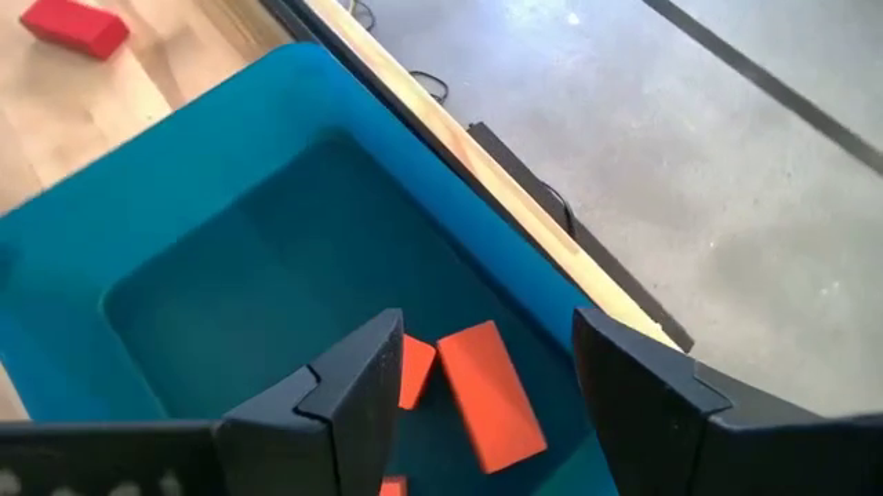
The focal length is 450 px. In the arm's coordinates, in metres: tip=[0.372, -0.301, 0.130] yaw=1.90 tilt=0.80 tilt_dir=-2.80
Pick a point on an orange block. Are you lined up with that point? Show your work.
Orange block: at (507, 438)
Where the gripper would land, going straight down: (474, 386)
Gap right in the picture ≈ 0.014 m
Gap up in the picture ≈ -0.022 m
Picture right, in the arm's axes = (cos(yaw), sin(yaw)) = (cos(1.90), sin(1.90)) = (-0.323, 0.946)
Picture up, in the arm's axes = (-sin(yaw), cos(yaw)) = (-0.946, -0.323)
Move = gap right · picture right + gap up · picture up = 0.014 · (-0.323, 0.946) + (-0.022) · (-0.946, -0.323) = (0.016, 0.020) m
Target = tip + move = (0.372, -0.301) + (0.016, 0.020) = (0.388, -0.281) m
Distance to move = √(0.016² + 0.020²) = 0.026 m
Lined up (within 0.02 m)? 0.026 ≥ 0.02, so no
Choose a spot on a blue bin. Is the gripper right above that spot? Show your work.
Blue bin: at (273, 219)
Where the gripper would land, going straight down: (474, 386)
Gap right in the picture ≈ -0.116 m
Gap up in the picture ≈ 0.100 m
Picture right, in the arm's axes = (cos(yaw), sin(yaw)) = (cos(1.90), sin(1.90)) = (-0.323, 0.946)
Picture up, in the arm's axes = (-sin(yaw), cos(yaw)) = (-0.946, -0.323)
Move = gap right · picture right + gap up · picture up = -0.116 · (-0.323, 0.946) + 0.100 · (-0.946, -0.323) = (-0.057, -0.142) m
Target = tip + move = (0.372, -0.301) + (-0.057, -0.142) = (0.315, -0.443) m
Distance to move = √((-0.057)² + (-0.142)²) = 0.153 m
Lined up (within 0.02 m)? 0.153 ≥ 0.02, so no
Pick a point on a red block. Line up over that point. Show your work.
Red block: at (72, 25)
Where the gripper would land, going straight down: (474, 386)
Gap right in the picture ≈ -0.272 m
Gap up in the picture ≈ 0.241 m
Picture right, in the arm's axes = (cos(yaw), sin(yaw)) = (cos(1.90), sin(1.90)) = (-0.323, 0.946)
Picture up, in the arm's axes = (-sin(yaw), cos(yaw)) = (-0.946, -0.323)
Move = gap right · picture right + gap up · picture up = -0.272 · (-0.323, 0.946) + 0.241 · (-0.946, -0.323) = (-0.140, -0.335) m
Target = tip + move = (0.372, -0.301) + (-0.140, -0.335) = (0.232, -0.636) m
Distance to move = √((-0.140)² + (-0.335)²) = 0.363 m
Lined up before moving (within 0.02 m)? 0.363 ≥ 0.02, so no
